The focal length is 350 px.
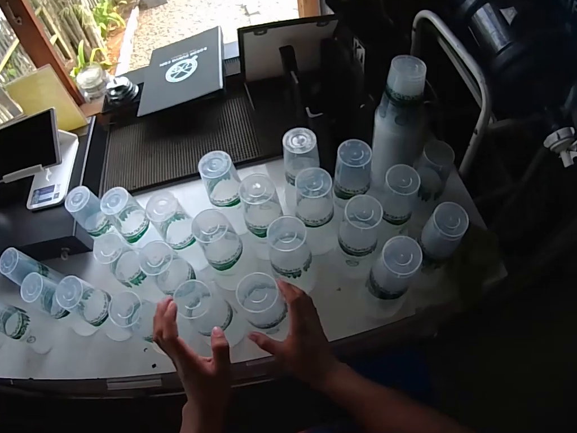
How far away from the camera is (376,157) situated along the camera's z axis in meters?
0.618

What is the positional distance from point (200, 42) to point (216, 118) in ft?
0.964

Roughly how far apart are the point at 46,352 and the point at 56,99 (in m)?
0.601

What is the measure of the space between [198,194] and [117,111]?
1.420ft

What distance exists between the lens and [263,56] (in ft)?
2.318

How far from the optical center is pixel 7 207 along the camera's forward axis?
2.299ft

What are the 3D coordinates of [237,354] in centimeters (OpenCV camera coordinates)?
(-8.5, 24.2, 57.2)

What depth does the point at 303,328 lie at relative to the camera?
0.489 metres

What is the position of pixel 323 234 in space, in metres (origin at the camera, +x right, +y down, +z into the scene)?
(0.065, 0.034, 0.648)

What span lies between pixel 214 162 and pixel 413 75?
34.8 cm

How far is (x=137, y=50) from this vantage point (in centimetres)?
301.4

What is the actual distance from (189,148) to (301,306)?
51.1 centimetres

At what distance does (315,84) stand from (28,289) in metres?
0.751

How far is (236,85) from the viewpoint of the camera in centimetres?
87.2

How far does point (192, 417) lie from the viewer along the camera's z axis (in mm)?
403

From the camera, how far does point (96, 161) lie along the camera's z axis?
2.608 ft

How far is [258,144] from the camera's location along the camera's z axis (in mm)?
851

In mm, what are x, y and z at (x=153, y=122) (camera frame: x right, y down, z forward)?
(-353, -246, 844)
